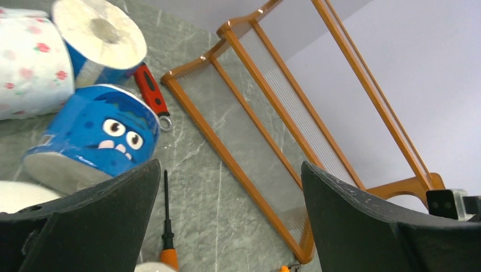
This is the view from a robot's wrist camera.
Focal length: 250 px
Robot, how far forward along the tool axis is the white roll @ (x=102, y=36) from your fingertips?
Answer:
The white roll @ (x=102, y=36): 20.1 cm.
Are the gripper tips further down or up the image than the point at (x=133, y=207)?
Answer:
The gripper tips are further up in the image.
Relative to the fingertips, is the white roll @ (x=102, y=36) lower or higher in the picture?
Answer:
In the picture, the white roll @ (x=102, y=36) appears higher than the fingertips.
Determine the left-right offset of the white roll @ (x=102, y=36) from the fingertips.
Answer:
It comes to 16.3 cm to the left.
